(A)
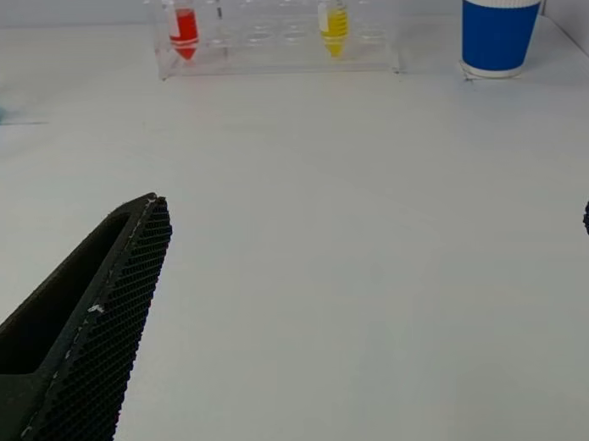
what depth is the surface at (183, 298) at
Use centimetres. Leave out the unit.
30.8
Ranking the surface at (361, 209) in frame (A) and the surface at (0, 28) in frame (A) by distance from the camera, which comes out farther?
surface at (0, 28) in frame (A)
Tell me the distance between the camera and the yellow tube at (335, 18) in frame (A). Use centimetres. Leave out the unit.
52.1
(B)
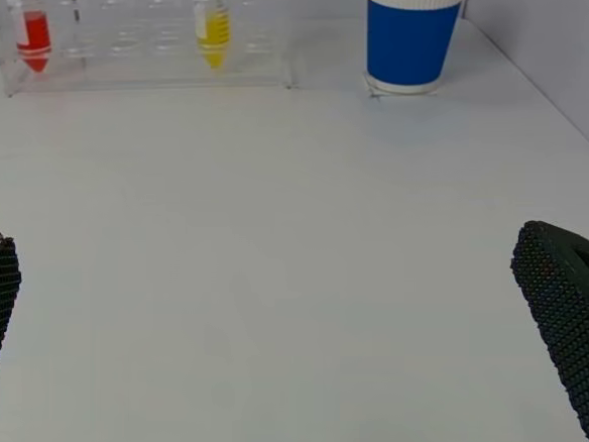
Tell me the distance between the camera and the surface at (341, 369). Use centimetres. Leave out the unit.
29.0
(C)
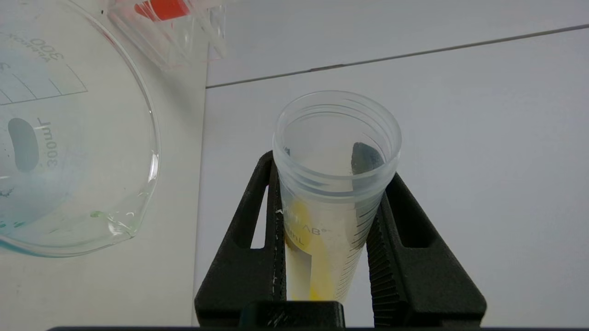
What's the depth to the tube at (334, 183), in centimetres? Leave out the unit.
8.5
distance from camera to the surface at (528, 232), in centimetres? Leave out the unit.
29.8
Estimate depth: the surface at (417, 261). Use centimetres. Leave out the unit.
7.6
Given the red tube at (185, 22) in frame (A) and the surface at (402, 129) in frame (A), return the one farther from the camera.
red tube at (185, 22) in frame (A)
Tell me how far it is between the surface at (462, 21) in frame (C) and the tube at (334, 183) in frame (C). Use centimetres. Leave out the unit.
41.5
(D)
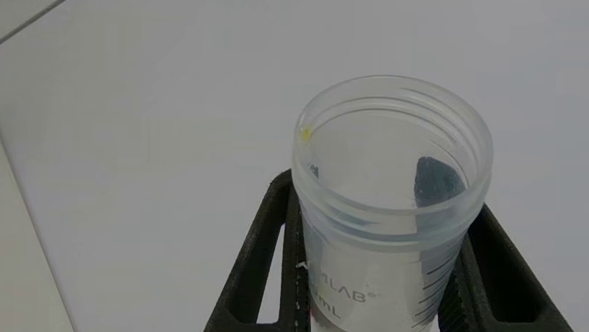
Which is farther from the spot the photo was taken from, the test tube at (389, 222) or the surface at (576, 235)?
surface at (576, 235)
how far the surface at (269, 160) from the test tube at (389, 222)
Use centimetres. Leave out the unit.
20.1
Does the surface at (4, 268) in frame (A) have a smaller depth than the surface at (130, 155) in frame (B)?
Yes
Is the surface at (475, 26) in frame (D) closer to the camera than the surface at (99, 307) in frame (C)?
No
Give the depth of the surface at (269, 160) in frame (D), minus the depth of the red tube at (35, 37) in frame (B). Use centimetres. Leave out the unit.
-20.6
